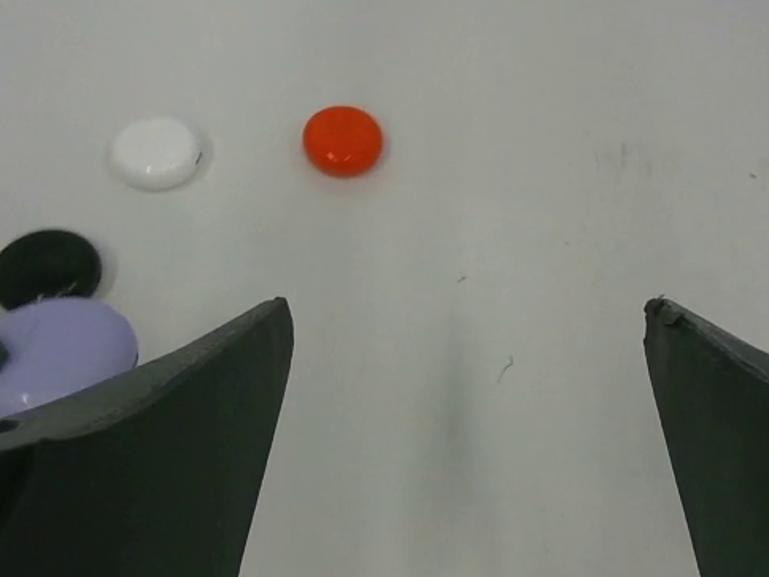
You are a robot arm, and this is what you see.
Aligning the TCP with the white round disc @ x=154, y=154 requires a shift to the left.
Aligning the TCP with the red round disc @ x=342, y=139 requires a shift to the left.
Aligning the TCP with the black round disc @ x=50, y=263 requires a shift to the left.
Moving straight along its axis, the tool tip reaches the level of the red round disc @ x=342, y=139 after 0.205 m.
The along-axis distance from the fingertips to the black round disc @ x=50, y=263 works out to 0.106 m.
